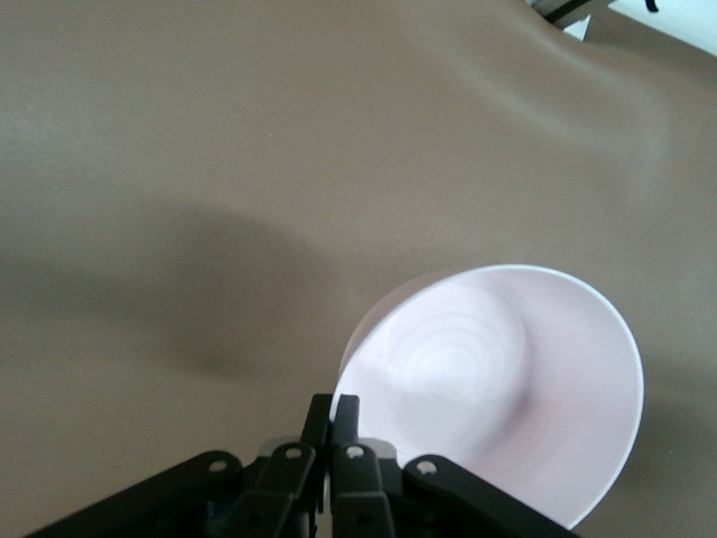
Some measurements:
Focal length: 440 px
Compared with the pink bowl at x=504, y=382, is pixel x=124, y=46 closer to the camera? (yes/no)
No

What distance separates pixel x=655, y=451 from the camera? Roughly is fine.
About 45 centimetres

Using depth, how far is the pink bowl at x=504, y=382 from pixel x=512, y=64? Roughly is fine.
About 28 centimetres

